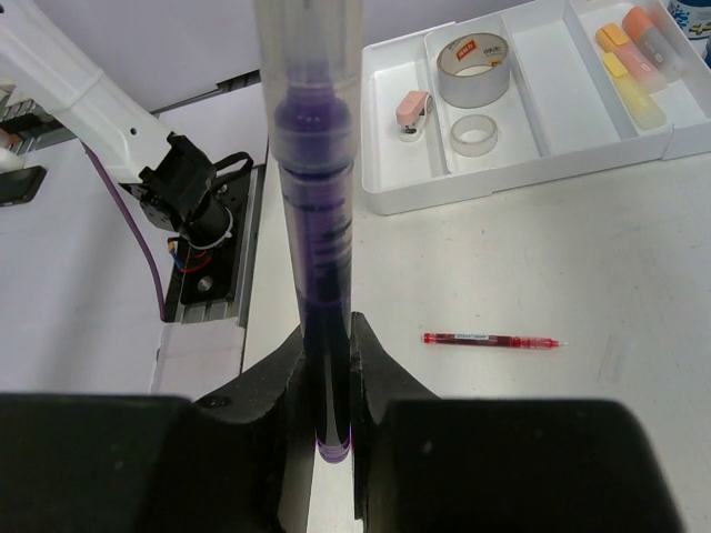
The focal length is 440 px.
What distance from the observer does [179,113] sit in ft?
2.419

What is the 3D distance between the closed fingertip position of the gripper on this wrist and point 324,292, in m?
0.076

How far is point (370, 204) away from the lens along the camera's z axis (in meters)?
0.495

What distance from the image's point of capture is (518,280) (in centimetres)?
41.6

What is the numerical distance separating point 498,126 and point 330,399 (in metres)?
0.489

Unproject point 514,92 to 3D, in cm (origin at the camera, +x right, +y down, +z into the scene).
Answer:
(19.5, -22.2, 53.0)

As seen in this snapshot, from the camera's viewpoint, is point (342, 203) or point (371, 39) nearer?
point (342, 203)

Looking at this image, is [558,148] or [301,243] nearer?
[301,243]

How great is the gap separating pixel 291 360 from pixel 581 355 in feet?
1.118

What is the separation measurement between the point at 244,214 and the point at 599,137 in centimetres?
42.3

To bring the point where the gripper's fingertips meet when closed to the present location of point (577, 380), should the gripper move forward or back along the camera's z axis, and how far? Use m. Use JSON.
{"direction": "forward", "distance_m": 0.208}

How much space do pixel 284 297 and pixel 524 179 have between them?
28.7 cm

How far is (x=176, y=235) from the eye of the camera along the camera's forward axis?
592 millimetres

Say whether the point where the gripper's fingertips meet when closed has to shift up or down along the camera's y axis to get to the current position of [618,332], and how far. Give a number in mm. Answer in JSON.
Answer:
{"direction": "down", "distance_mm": 34}

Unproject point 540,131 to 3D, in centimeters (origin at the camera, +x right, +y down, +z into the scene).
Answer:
(20.5, -15.7, 48.0)

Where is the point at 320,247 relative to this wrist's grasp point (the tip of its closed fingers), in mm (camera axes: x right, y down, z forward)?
(1, -21, -82)

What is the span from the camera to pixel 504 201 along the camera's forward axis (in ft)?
1.517

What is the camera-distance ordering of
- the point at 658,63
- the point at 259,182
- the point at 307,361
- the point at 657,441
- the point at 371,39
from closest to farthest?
the point at 307,361 < the point at 657,441 < the point at 658,63 < the point at 259,182 < the point at 371,39

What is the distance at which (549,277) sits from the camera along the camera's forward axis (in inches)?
16.04

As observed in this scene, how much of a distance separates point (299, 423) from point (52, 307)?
66.1 centimetres

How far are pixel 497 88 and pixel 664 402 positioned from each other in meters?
0.381

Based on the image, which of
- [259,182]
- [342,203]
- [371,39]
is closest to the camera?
[342,203]

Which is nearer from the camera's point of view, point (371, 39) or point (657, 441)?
point (657, 441)

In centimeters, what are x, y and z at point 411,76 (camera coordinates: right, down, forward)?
(7.8, -27.5, 60.4)

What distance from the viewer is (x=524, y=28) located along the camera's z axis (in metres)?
0.575

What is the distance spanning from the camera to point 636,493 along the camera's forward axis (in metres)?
0.031

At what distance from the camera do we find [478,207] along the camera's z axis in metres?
0.469
